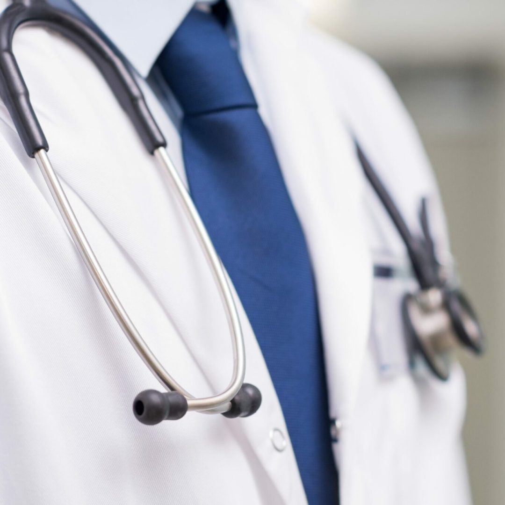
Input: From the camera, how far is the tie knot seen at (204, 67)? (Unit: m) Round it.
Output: ~0.43 m.
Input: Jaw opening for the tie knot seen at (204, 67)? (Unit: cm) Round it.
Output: ~4 cm.
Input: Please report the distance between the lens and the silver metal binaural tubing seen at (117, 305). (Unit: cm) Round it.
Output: ~35 cm.
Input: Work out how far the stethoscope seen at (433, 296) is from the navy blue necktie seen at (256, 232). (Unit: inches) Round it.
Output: ~5 in.
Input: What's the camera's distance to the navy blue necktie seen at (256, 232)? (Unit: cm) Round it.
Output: ~42 cm.
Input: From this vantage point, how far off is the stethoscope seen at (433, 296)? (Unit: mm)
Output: ~489 mm.
